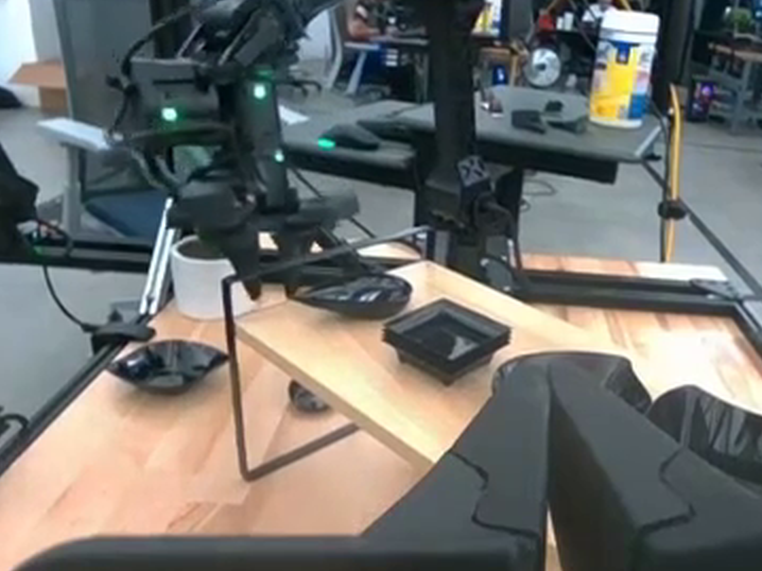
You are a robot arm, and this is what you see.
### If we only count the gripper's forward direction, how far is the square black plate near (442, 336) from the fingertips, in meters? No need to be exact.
approximately 0.32 m

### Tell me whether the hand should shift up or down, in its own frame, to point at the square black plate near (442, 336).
down

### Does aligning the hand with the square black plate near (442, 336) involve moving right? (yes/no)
no

